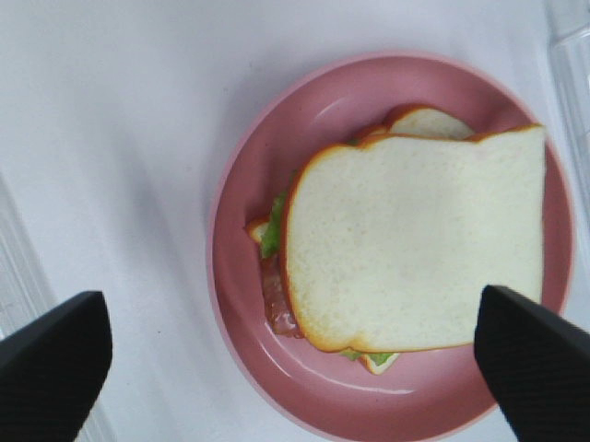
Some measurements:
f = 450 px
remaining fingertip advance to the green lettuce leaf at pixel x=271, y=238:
0.103 meters
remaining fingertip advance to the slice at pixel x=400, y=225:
0.094 meters
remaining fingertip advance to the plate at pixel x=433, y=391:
0.110 meters
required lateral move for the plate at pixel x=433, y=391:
right
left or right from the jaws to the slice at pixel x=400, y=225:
right
